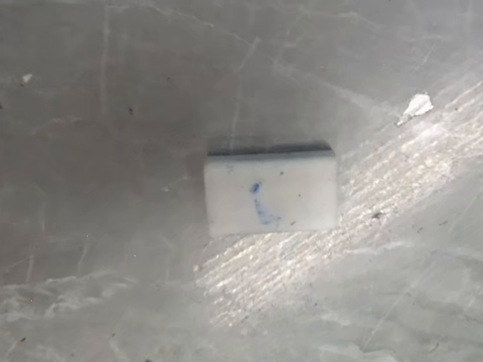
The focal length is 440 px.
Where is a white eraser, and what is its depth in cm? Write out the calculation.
Position in the image: (266, 194)
Opposite edges: (205, 196), (337, 189)
Size in the image = √((337 - 205)² + (196 - 189)²) = 132 px
Real size ≈ 4.3 cm
Distance from the camera = focal length · real size / size in the image = 440 · 4.3 / 132 = 14.3 cm
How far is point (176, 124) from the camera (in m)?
0.15
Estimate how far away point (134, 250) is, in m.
0.16
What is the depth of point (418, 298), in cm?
17.1
